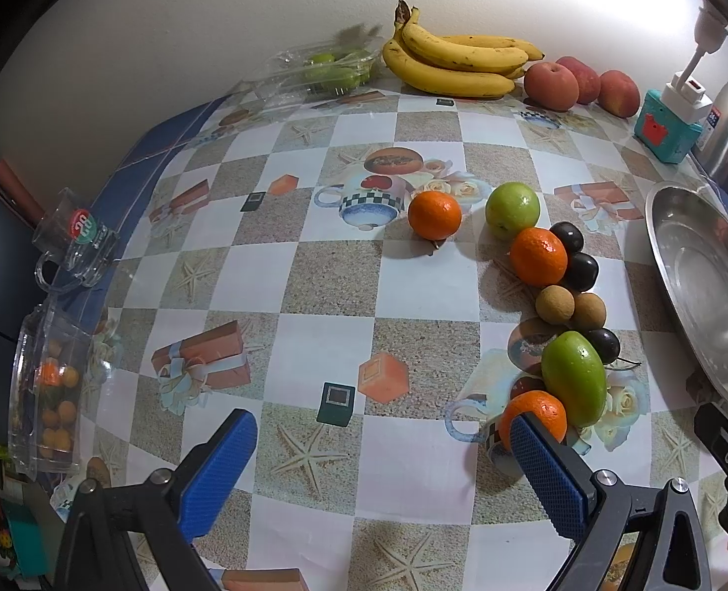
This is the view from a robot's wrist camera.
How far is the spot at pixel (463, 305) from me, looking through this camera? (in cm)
18.9

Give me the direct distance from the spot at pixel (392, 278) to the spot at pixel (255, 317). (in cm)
10.1

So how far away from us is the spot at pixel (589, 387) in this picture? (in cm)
12.3

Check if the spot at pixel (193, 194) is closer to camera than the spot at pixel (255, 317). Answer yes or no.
No.

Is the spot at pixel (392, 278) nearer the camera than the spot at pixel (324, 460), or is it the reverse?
spot at pixel (324, 460)

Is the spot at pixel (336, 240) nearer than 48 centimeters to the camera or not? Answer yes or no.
Yes.

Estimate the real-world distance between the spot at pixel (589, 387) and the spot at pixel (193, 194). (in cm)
39.7

